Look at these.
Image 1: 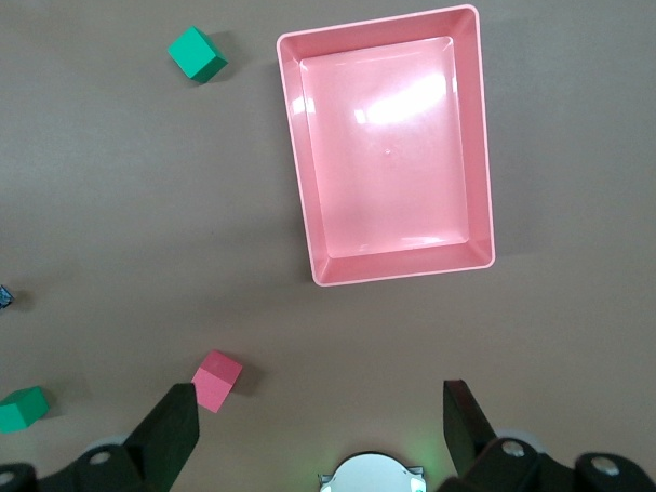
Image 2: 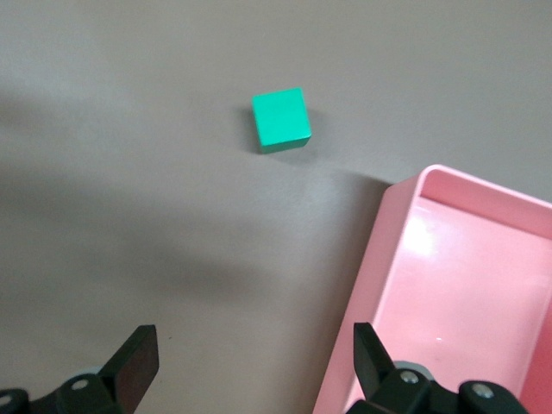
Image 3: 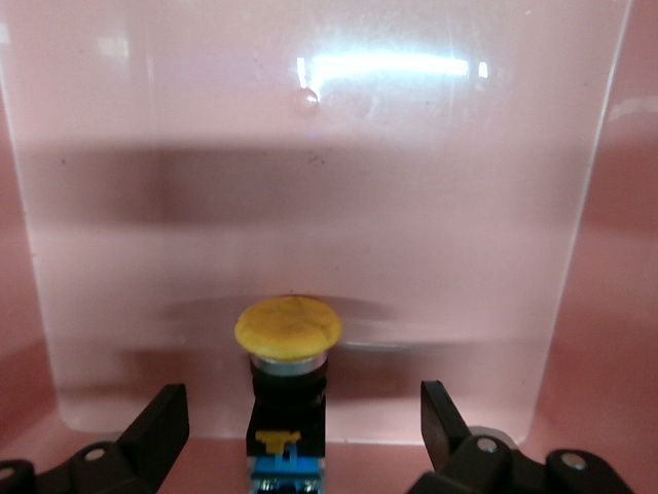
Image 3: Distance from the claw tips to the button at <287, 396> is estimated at 2.5 cm.
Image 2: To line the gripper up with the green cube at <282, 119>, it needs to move 1.7 cm right.
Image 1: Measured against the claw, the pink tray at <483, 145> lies right.
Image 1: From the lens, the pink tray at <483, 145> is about 51.8 cm away.
